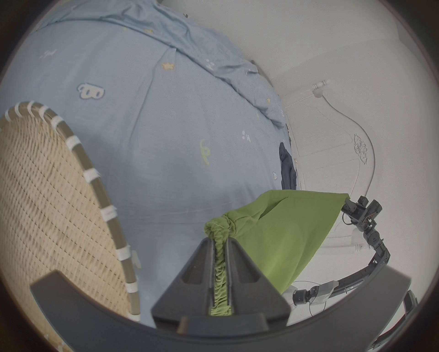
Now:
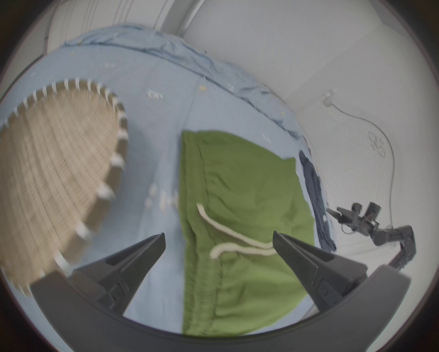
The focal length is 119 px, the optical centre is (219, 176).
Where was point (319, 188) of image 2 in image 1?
[294, 184]
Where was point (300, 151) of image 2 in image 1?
[281, 144]
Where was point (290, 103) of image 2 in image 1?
[276, 84]
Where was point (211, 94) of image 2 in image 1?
[179, 74]
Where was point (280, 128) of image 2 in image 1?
[263, 117]
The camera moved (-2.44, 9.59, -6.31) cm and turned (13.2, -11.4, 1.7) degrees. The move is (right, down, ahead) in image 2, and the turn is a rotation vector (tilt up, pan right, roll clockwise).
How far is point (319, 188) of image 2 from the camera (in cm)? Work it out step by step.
Match in image 1: (294, 184)
Lens distortion: too large to triangulate
Depth by eye ≈ 62.0 cm
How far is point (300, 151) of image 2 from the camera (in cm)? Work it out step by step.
Match in image 1: (281, 144)
Lens distortion: too large to triangulate
Depth by eye ≈ 68.0 cm
